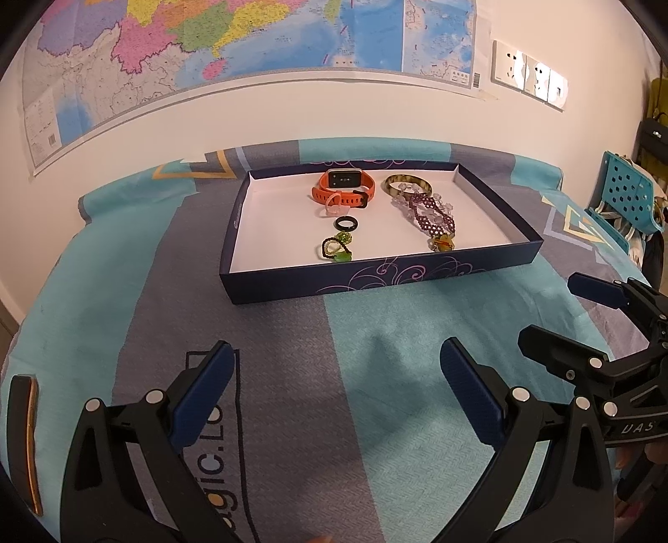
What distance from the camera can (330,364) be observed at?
0.150m

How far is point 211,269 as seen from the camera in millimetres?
208

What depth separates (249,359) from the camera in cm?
15.0

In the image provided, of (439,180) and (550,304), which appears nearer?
(550,304)

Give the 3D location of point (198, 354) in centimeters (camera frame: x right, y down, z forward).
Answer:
(-9.3, 5.8, 14.8)

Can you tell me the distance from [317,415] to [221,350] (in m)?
0.069

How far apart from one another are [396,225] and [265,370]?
0.605 ft

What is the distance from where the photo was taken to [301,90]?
30.0 cm

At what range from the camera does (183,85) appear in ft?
0.826

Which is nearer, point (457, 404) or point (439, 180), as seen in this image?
point (457, 404)

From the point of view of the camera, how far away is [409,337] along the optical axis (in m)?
0.163

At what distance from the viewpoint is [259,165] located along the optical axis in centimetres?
34.3

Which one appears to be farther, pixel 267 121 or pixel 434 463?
pixel 267 121

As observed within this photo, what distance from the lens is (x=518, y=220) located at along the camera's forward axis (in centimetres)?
23.0

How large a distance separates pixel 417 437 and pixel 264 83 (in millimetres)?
419

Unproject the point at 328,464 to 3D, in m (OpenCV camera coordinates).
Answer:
(-0.004, 0.101, 0.105)

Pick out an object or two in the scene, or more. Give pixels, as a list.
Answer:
- mottled bangle (407, 184)
- orange watch (345, 186)
- pale pink ring (334, 207)
- black ring (346, 224)
- purple beaded bracelet (430, 213)

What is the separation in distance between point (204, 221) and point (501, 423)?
306mm
